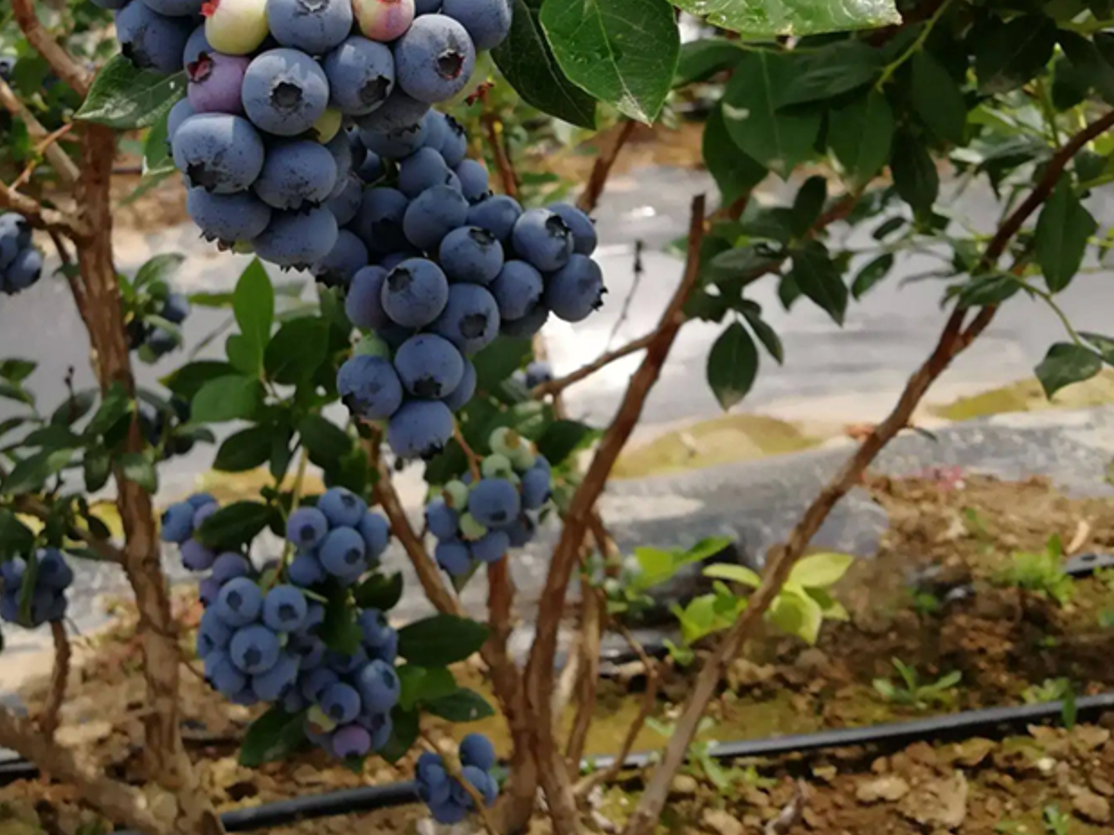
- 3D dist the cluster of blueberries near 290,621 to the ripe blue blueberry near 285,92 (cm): 30.5
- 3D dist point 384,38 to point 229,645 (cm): 31.7
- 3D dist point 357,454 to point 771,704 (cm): 42.0
